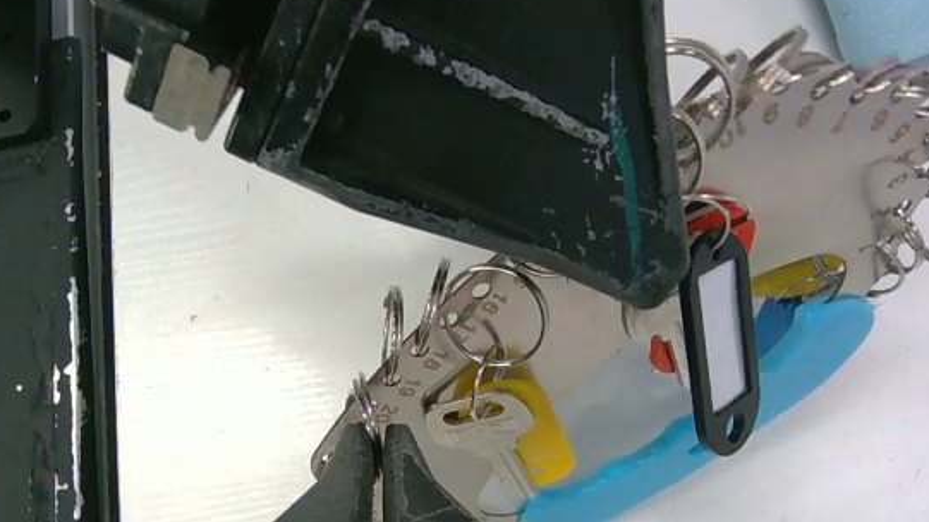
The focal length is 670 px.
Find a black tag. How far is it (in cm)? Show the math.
Location: (716, 289)
Edge pixels: (709, 232), (731, 452)
Apparent size = √((731 − 709)² + (452 − 232)²) = 221 px
True size ≈ 4.7 cm
Distance from the camera = focal length × true size / apparent size = 670 × 4.7 / 221 = 14.2 cm
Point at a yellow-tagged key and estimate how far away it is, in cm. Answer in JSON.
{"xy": [545, 449], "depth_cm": 16.9}
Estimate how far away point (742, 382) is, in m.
0.142
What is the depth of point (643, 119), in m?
0.107
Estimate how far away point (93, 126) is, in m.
0.287
